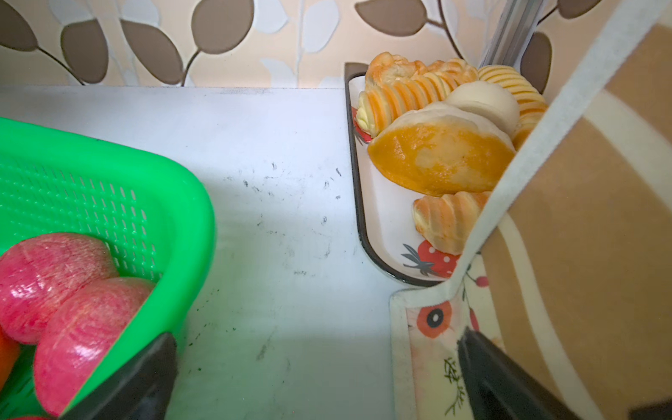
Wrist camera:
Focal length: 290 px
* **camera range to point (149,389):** 8.5 centimeters.
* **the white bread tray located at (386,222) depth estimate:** 25.6 centimeters.
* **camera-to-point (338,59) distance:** 43.9 centimeters.
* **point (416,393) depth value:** 17.5 centimeters.
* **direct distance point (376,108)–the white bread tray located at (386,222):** 13.6 centimeters.
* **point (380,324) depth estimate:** 20.0 centimeters.
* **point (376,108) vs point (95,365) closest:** Point (95,365).
